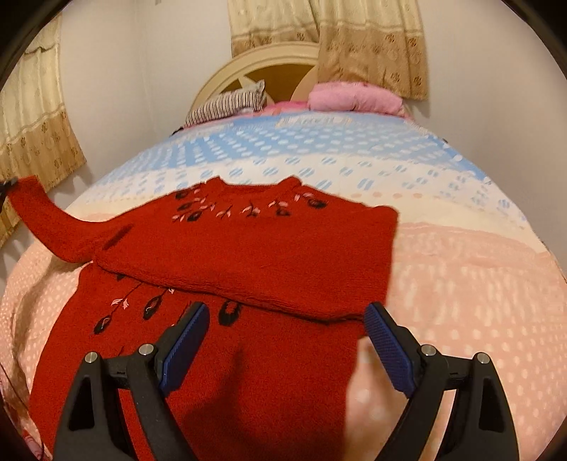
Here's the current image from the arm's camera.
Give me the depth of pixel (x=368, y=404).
0.103 metres

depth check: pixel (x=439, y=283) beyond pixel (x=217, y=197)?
no

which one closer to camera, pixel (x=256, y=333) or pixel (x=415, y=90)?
pixel (x=256, y=333)

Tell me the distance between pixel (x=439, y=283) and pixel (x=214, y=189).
0.357 metres

